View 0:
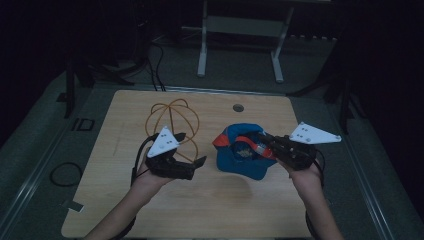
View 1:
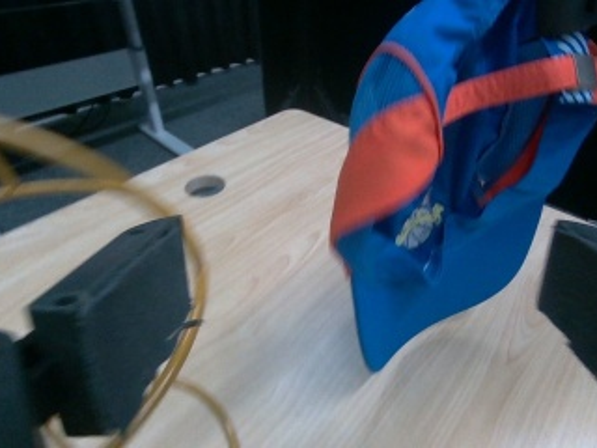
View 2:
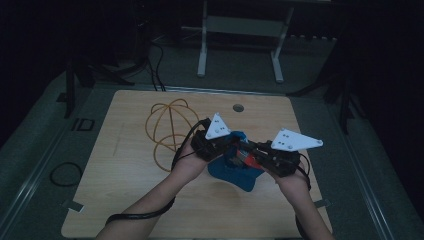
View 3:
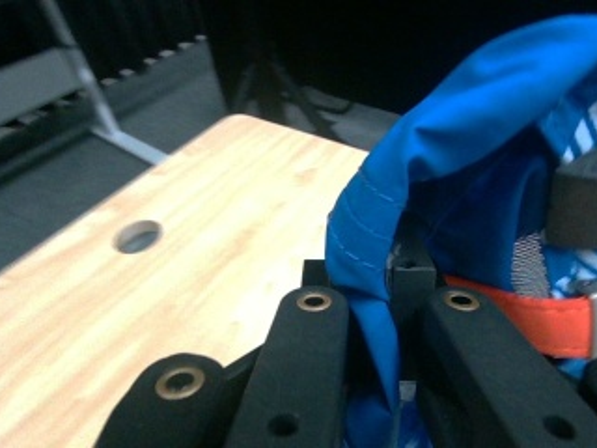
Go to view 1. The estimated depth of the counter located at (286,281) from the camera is 393mm.
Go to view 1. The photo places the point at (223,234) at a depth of 449mm.
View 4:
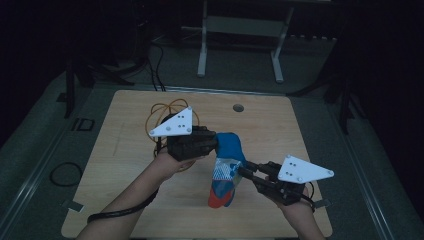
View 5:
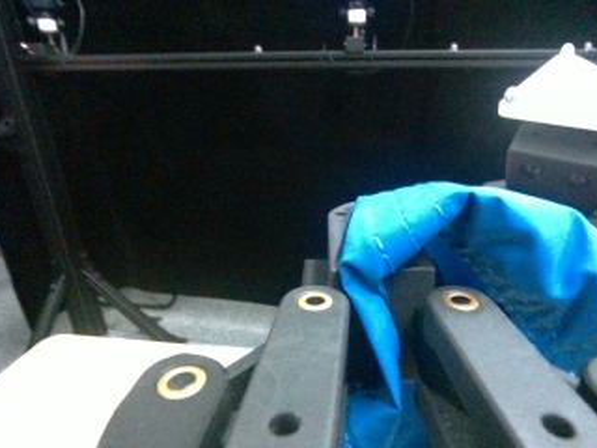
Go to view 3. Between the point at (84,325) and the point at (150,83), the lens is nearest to the point at (84,325).
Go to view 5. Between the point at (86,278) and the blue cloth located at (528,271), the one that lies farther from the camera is the point at (86,278).
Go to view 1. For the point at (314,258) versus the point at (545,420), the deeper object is the point at (314,258).
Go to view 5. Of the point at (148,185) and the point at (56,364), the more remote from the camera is the point at (148,185).
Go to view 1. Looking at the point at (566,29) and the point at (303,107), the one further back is the point at (303,107).
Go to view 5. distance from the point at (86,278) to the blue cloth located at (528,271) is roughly 1613mm
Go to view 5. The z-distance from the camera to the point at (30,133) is 1167mm.
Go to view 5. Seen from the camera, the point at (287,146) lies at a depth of 1289mm.
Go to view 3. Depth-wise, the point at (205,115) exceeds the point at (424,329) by 1769mm.
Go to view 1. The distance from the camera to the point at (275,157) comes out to 572mm.
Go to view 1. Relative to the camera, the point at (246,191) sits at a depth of 511mm.
